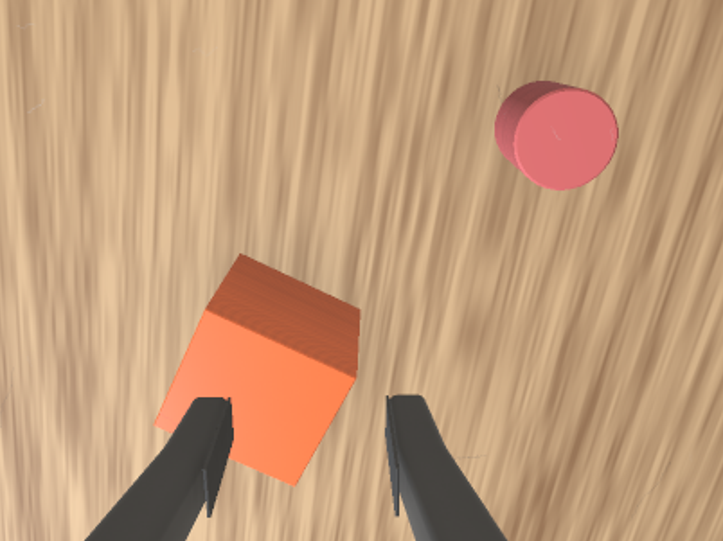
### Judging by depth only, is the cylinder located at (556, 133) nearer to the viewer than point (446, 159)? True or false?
true

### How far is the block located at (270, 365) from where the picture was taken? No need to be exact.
It's 17 centimetres away.

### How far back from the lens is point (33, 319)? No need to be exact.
I'd estimate 21 centimetres.

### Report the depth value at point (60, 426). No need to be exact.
About 23 centimetres.

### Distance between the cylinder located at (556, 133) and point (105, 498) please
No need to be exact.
About 20 centimetres apart.

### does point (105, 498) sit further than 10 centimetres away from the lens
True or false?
true

